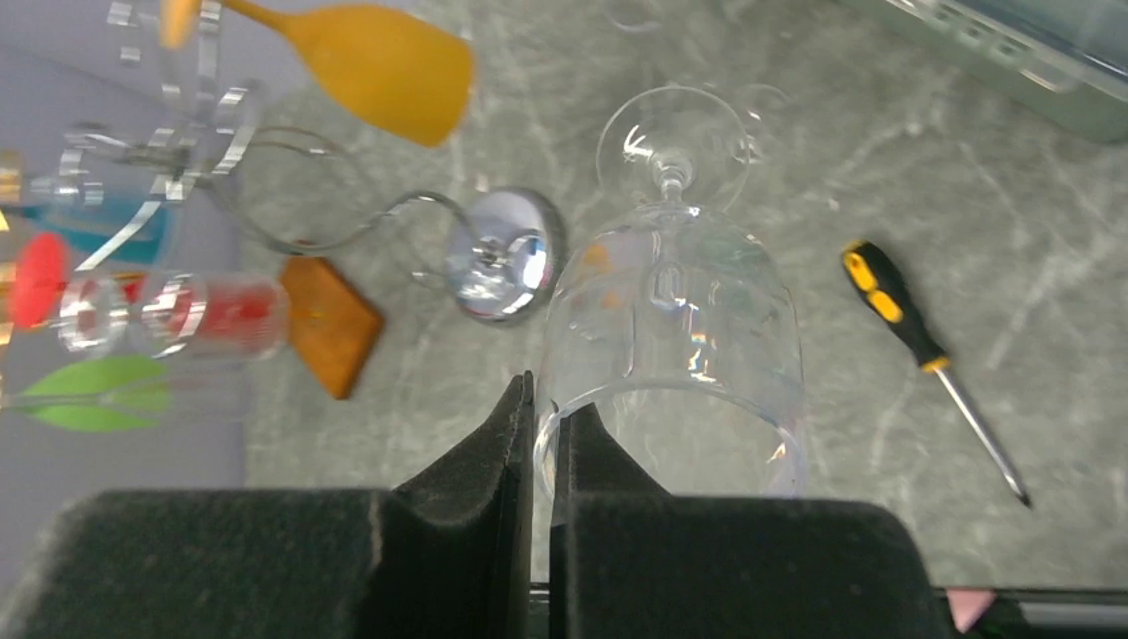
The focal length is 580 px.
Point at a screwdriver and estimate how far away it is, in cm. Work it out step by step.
Pixel: (871, 272)
Endpoints: (853, 244), (1028, 506)
Apparent size = √((1028 − 853)² + (506 − 244)²) = 315 px
Actual size ≈ 20.1 cm
Depth = focal length × actual size ÷ apparent size = 580 × 20.1 ÷ 315 = 37.0 cm
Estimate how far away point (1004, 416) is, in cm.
37.6
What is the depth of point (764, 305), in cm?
14.2
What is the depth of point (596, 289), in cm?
14.2
